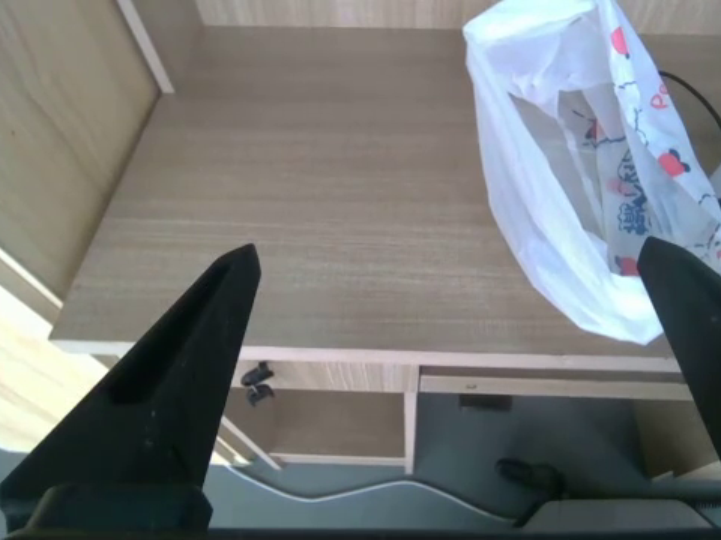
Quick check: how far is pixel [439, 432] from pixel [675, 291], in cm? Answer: 98.9 cm.
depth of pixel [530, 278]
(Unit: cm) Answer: 39.0 cm.
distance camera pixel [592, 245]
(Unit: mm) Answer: 339 mm.
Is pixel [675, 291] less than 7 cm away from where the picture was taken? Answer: No.
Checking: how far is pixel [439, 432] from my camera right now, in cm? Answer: 103.3 cm.
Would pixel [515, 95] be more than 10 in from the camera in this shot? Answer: Yes.
